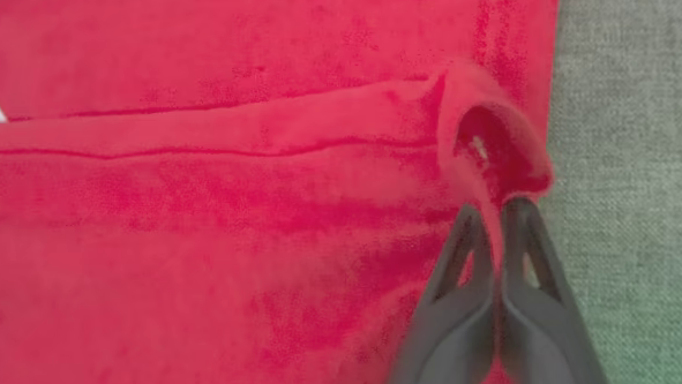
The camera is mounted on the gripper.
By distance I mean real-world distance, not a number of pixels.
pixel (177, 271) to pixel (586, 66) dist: 100 millimetres
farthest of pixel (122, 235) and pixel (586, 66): pixel (122, 235)
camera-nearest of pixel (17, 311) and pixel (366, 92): pixel (366, 92)
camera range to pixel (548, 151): 117 millimetres
